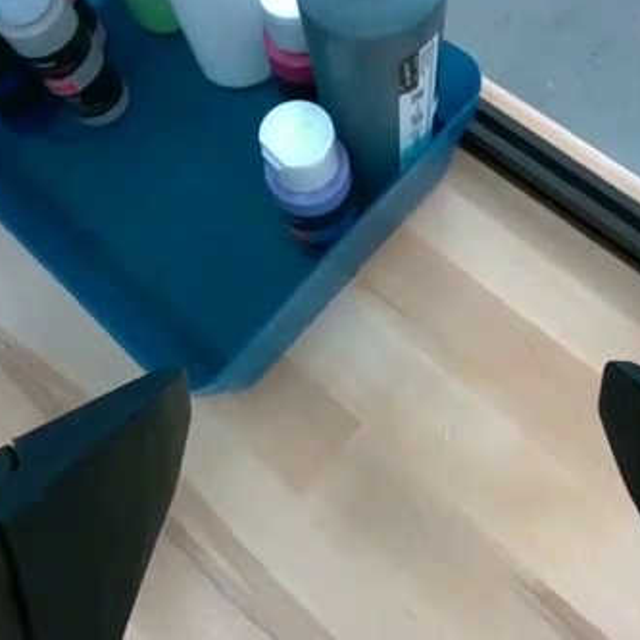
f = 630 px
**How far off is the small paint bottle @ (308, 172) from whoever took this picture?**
Close to 22.4 cm.

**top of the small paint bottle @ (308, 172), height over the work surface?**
Its top is 10.0 cm up.

